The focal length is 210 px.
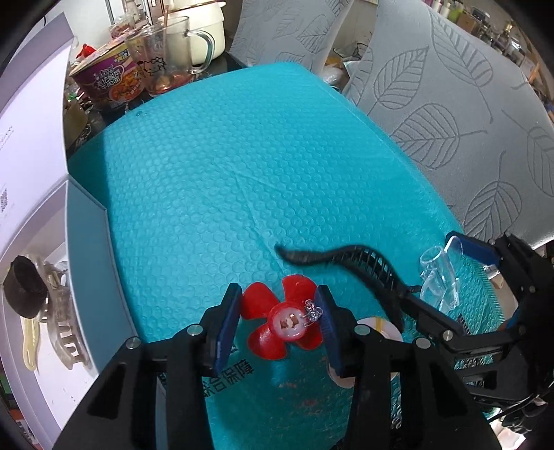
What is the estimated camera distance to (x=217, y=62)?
10.24 inches

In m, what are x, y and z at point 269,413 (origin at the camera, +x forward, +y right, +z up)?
(0.104, -0.004, -0.119)

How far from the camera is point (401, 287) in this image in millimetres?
119

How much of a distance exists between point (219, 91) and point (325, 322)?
237 mm

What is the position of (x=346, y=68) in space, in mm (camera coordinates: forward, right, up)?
(1137, 516, 1213)

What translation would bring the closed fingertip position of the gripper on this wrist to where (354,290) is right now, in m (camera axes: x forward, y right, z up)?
(0.006, 0.054, -0.004)

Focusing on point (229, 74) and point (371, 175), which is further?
point (229, 74)

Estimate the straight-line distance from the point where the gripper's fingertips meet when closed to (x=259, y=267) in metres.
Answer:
0.019

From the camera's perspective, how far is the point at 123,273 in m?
0.131

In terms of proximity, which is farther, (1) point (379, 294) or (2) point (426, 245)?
(2) point (426, 245)

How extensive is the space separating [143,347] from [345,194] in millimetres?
163

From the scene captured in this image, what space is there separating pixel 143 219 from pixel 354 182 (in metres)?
0.173

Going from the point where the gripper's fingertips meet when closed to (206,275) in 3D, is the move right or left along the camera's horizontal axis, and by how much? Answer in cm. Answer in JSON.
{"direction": "left", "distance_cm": 4.6}

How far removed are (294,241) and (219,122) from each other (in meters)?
0.133

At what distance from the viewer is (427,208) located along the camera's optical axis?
6.26 inches

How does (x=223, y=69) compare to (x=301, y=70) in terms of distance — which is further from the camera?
(x=223, y=69)

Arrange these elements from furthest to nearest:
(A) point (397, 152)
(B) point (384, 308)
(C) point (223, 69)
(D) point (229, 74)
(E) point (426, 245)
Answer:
(C) point (223, 69)
(D) point (229, 74)
(A) point (397, 152)
(E) point (426, 245)
(B) point (384, 308)

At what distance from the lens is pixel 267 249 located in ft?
0.470

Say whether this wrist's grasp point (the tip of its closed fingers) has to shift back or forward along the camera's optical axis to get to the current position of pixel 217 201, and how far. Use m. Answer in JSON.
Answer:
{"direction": "forward", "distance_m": 0.022}

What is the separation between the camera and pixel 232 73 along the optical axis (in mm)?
201

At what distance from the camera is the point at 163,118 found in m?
0.175

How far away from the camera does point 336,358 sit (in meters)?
0.065

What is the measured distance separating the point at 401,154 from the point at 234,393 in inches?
9.75

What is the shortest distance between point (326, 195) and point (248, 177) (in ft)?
0.204

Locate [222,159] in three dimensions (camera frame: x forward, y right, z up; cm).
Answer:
(16.4, -4.4, 6.2)

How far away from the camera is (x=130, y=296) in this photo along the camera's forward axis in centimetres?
12.6

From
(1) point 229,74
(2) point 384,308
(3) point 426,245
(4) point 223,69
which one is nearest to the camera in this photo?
(2) point 384,308
